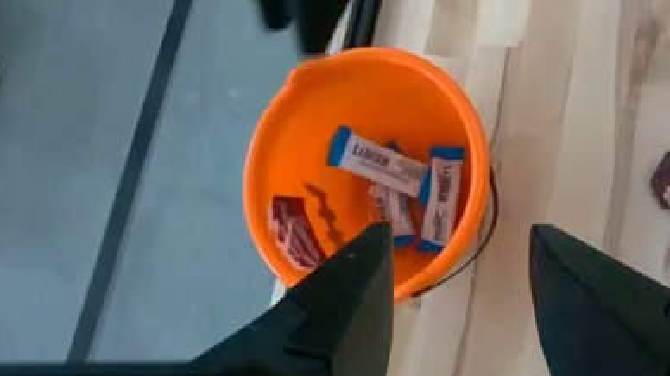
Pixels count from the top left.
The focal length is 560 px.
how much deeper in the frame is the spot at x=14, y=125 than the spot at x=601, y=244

around 1.63 m

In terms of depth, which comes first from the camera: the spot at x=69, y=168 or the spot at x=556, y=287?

the spot at x=556, y=287

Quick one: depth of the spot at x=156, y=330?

around 1.64 m

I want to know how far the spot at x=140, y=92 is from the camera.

around 1.80 m

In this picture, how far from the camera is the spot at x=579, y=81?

around 0.43 m

